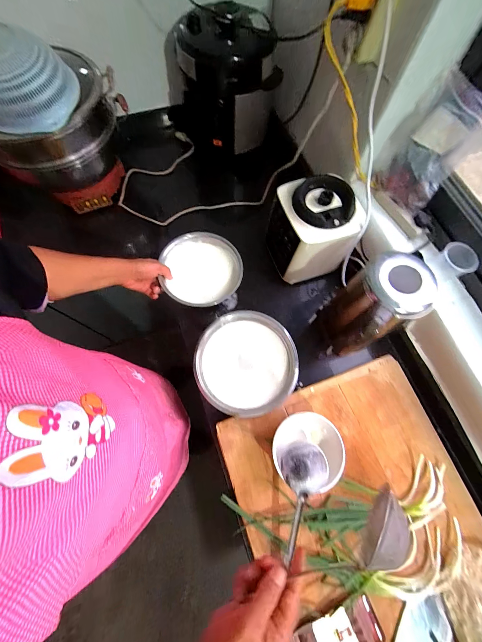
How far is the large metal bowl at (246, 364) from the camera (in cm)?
61.8
